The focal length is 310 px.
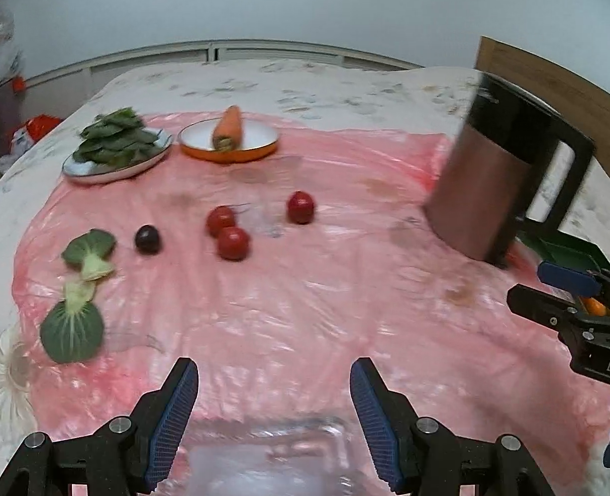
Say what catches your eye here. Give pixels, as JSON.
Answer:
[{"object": "clear tray", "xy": [260, 493]}]

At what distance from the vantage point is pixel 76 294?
0.22m

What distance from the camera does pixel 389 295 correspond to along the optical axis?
28.2 cm

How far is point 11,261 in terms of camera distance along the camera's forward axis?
24.0cm

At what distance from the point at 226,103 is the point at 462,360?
70.9 centimetres

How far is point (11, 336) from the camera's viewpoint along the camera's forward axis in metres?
0.17

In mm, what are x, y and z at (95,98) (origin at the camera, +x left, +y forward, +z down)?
(693, 795, -547)

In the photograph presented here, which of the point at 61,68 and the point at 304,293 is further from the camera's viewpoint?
the point at 61,68

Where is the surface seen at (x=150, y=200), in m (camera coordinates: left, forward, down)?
(0.180, 0.332, -0.061)

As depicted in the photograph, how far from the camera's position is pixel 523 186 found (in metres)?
0.31

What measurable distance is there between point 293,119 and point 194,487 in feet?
2.09

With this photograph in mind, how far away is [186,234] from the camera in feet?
1.00

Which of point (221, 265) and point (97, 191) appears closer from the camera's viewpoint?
point (221, 265)

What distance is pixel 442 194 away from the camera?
403 millimetres

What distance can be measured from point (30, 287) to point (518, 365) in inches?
18.36

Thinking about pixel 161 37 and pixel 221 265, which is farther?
pixel 161 37

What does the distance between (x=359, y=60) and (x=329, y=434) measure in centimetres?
218.9

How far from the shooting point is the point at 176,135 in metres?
0.49
